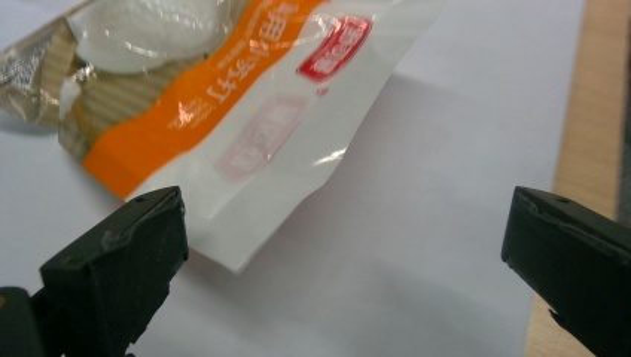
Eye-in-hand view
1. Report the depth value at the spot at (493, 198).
Roughly 15.8 cm from the viewpoint.
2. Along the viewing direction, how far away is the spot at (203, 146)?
The depth is 13.0 cm.
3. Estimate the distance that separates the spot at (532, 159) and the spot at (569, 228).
About 11.8 cm.
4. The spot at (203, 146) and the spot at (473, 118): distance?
Close to 14.5 cm.
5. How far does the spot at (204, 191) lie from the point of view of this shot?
About 11.8 cm.
